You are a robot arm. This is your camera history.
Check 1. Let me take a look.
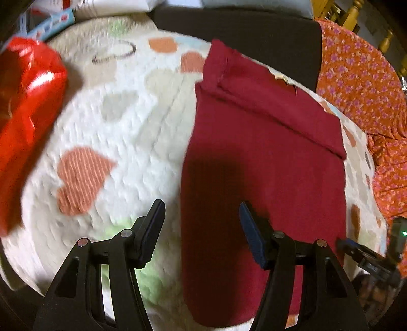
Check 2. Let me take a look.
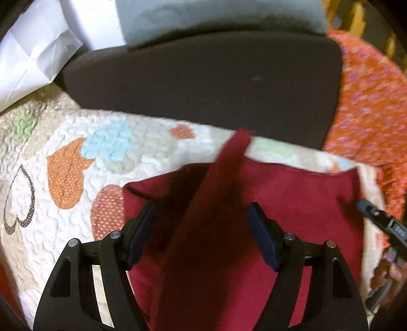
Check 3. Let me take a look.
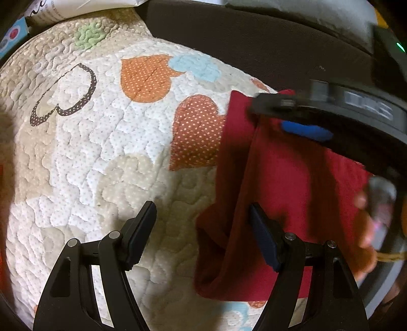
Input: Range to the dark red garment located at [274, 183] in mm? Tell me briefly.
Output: Around 136 mm.
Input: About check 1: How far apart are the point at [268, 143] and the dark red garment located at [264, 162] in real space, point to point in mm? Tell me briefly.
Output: About 41 mm, straight-line.
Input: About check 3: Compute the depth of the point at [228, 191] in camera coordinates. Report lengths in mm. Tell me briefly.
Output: Approximately 134 mm.
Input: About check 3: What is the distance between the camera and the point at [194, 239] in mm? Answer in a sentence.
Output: It's 129 mm away.
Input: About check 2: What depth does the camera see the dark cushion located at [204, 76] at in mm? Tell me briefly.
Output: Estimated at 218 mm.
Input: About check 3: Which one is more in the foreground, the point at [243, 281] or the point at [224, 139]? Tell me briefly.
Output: Going with the point at [243, 281].
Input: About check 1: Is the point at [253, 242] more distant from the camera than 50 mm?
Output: Yes.
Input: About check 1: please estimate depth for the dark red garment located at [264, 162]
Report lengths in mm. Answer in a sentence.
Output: The camera is 217 mm from the dark red garment located at [264, 162].
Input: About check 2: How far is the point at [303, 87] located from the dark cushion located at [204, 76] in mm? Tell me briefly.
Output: Roughly 174 mm.
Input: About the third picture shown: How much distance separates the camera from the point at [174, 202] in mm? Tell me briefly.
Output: Roughly 135 mm.
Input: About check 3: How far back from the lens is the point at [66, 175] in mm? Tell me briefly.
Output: About 109 mm from the camera.
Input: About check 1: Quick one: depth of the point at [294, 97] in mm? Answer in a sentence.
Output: I'd say 321 mm.
